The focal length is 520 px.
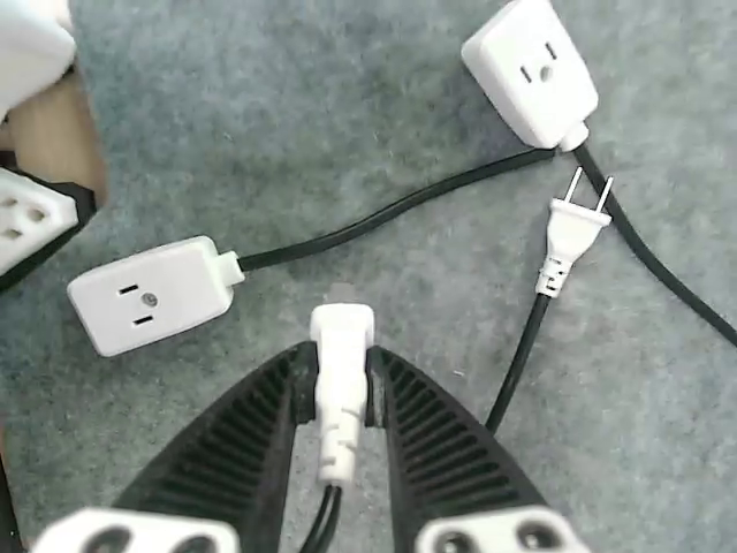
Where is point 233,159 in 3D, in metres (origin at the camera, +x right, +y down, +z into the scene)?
(-0.054, -0.044, 0.192)

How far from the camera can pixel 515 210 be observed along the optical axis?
21.3cm

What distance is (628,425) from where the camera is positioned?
0.243m

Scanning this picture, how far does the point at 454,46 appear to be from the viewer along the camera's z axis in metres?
0.197

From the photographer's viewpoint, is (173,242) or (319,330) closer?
(319,330)

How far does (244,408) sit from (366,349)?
0.121ft

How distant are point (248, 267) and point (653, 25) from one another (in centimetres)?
18.7

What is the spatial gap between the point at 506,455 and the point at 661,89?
188mm

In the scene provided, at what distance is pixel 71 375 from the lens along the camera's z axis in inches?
7.85

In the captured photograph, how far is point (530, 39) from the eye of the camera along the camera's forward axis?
0.180m

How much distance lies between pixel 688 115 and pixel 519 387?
0.135 metres

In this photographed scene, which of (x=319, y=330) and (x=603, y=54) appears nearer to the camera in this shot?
(x=319, y=330)

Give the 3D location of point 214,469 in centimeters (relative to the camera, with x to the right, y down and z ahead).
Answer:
(-2.7, 3.2, 8.7)

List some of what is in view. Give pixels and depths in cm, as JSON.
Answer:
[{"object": "socket", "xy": [150, 307], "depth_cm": 18.0}, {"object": "white plug", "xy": [342, 334], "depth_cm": 12.9}]

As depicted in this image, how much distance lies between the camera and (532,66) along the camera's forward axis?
183 mm

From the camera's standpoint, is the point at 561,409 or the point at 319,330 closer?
the point at 319,330

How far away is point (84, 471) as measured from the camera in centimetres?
20.7

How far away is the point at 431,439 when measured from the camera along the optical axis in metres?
0.097
